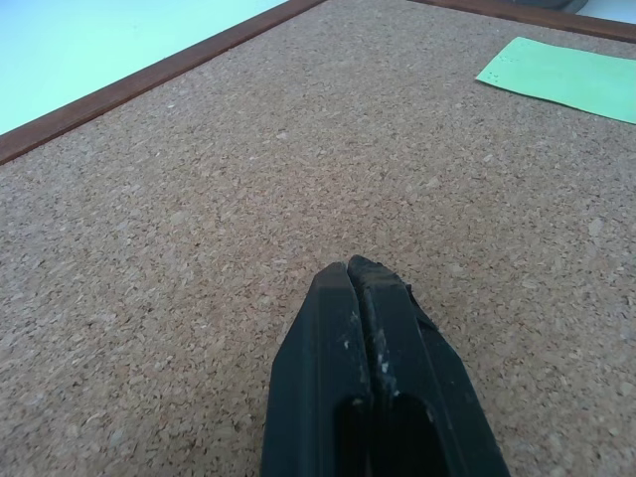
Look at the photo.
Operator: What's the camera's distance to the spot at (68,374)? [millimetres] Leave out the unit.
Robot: 94
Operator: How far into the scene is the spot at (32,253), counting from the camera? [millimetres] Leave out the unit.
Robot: 119
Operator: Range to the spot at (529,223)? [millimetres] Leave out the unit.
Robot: 116
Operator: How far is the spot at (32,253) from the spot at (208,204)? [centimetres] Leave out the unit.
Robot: 5.5
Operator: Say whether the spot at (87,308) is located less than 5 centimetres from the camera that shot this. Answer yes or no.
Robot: no
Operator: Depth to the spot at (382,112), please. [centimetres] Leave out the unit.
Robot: 15.8
